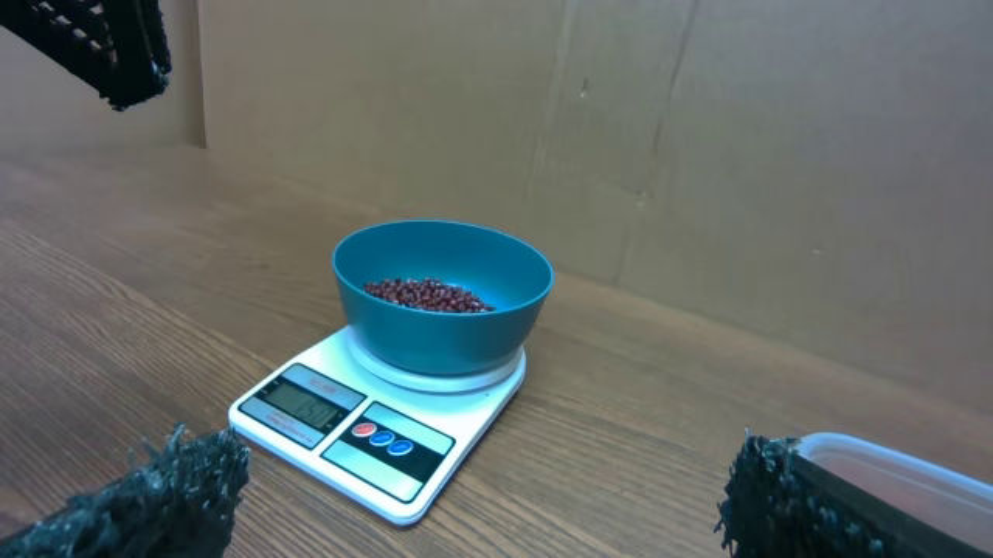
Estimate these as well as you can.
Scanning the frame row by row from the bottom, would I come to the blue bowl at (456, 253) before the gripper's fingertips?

No.

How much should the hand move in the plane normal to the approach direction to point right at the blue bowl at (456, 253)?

The alignment correction needed for the blue bowl at (456, 253) in the gripper frame is 3.5 cm to the left and 10.2 cm down.

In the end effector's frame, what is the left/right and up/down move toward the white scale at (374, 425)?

Move 8.0 cm to the left and 15.8 cm down.

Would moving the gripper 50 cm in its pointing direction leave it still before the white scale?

no

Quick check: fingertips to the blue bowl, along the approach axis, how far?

36.0 cm or so.

